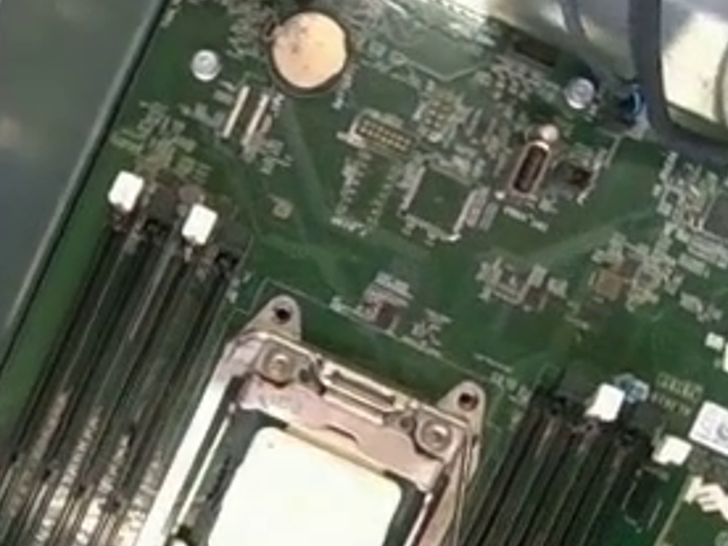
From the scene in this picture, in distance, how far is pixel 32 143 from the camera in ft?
0.734

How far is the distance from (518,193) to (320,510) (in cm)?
10.1

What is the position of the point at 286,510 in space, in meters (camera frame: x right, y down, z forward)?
(-0.021, 0.065, 0.281)

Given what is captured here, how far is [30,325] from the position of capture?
283mm

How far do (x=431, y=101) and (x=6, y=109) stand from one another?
133 mm

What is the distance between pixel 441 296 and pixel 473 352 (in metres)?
0.018

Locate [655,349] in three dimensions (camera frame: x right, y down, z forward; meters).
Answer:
(0.081, 0.022, 0.299)

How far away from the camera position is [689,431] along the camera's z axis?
11.83 inches

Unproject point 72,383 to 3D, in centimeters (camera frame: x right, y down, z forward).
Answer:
(-8.1, 3.1, 28.1)

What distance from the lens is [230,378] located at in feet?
0.937

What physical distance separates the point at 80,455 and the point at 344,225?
9.7 cm

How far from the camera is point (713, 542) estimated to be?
0.987 ft

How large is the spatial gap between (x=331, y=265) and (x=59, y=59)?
0.334ft

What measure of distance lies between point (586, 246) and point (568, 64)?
0.165ft

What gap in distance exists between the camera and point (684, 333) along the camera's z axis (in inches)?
11.82

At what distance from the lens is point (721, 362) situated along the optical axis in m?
0.301

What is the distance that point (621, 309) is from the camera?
0.980 ft

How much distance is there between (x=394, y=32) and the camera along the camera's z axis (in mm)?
293
